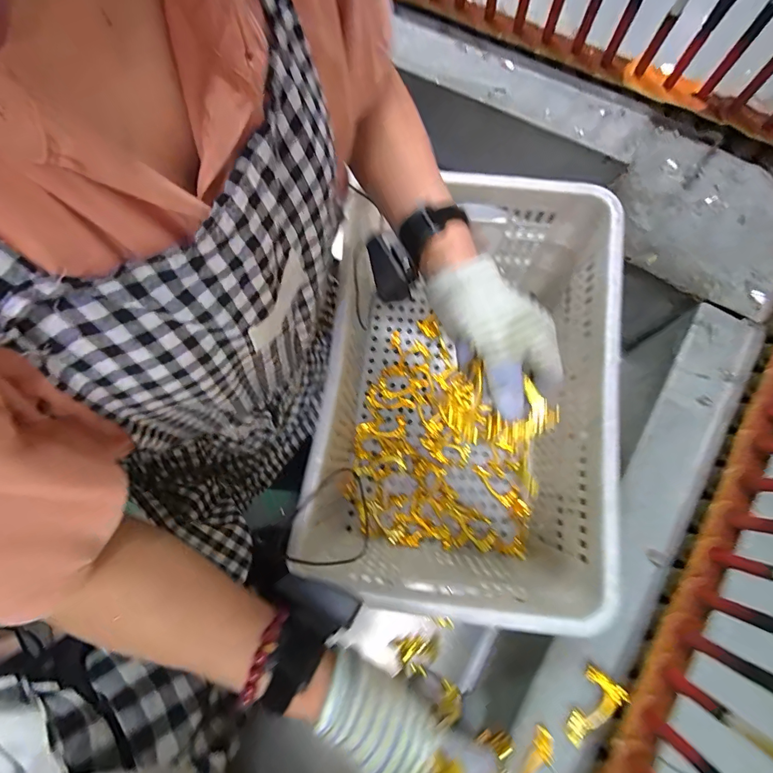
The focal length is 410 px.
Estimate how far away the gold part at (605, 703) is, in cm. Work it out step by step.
Edge pixels: (621, 685), (568, 740)
Actual size ≈ 9.2 cm
Apparent size = √((621 - 568)² + (740 - 685)²) = 76 px
Depth = focal length · actual size / apparent size = 410 · 9.2 / 76 = 49.6 cm
